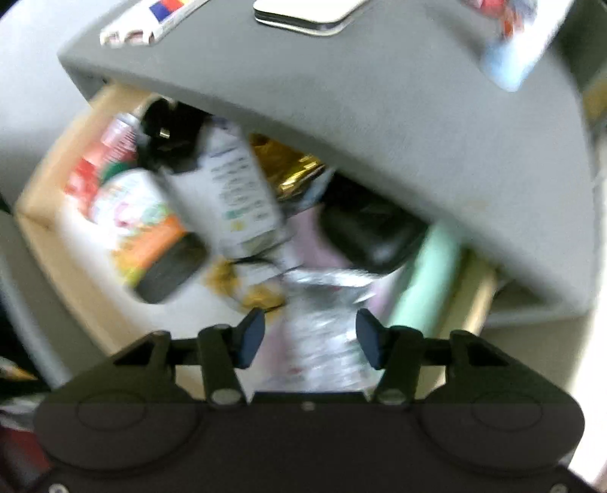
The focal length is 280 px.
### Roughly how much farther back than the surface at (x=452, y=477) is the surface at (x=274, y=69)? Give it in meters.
About 0.137 m

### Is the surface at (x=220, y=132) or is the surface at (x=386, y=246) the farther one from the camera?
The surface at (x=220, y=132)

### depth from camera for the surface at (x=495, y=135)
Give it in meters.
About 0.161 m

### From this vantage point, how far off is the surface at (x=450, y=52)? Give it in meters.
About 0.180 m

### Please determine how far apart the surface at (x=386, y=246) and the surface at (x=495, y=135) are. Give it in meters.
About 0.122 m

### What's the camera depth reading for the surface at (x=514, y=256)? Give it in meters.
About 0.141 m

